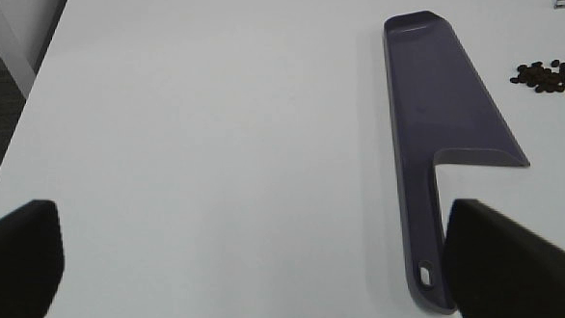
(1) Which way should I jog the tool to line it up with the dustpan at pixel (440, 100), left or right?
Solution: Right
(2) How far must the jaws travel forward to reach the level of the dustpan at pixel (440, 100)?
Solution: 13.5 inches
